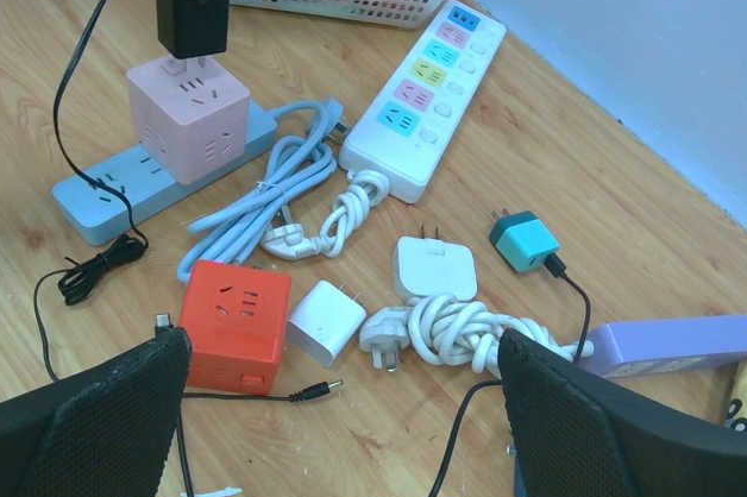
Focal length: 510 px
### Ranked by vertical place in the image, with rank 1 nearest the top edge, which of the adapter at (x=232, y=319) or the black plug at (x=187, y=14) has the higher-numbered rank?
The adapter.

### Suppose the image is a map with north at the bottom. Is the adapter north of the black plug?
Yes.

### To back away from the black plug, should the gripper move toward the right or left side of the image?
Right.

### If an object at the centre and the adapter were listed from left to right, would the adapter be listed before or after the centre object?
Before.

